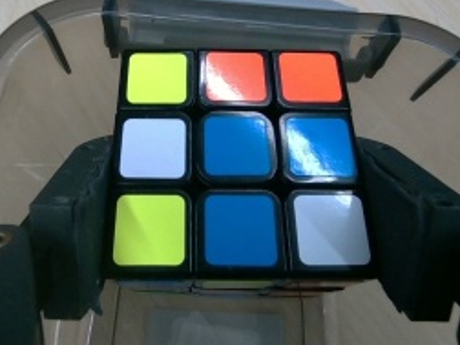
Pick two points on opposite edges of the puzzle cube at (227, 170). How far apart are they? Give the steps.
Real size ≈ 5.5 cm
Endpoints: (114, 170), (358, 170)
Size in pixels = 358 − 114 = 244 px
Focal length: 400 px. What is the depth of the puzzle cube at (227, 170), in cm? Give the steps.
Distance from the camera = focal length × real size ÷ size in pixels = 400 × 5.5 ÷ 244 = 9.0 cm
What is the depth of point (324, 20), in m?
0.132
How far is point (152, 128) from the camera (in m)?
0.092
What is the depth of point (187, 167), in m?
0.089
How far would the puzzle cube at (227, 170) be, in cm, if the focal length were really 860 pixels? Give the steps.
Distance from the camera = focal length × real size ÷ size in pixels = 860 × 5.5 ÷ 244 = 19.4 cm
